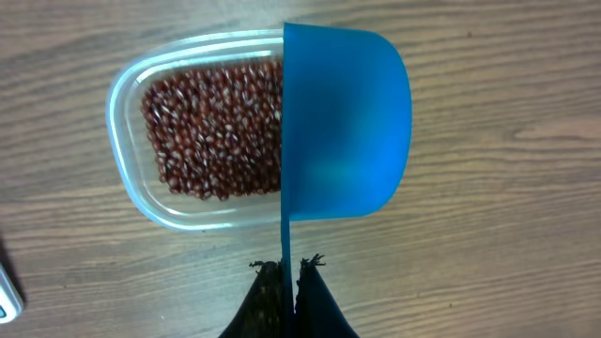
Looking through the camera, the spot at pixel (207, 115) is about 20.8 cm away.
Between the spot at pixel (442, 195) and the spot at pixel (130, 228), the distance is 29.3 cm.
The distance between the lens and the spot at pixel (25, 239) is 26.3 cm.
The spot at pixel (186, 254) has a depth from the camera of 28.4 cm.
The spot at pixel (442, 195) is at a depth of 29.7 cm.
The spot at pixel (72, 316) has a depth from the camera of 28.8 cm.
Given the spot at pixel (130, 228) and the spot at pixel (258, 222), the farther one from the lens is the spot at pixel (130, 228).
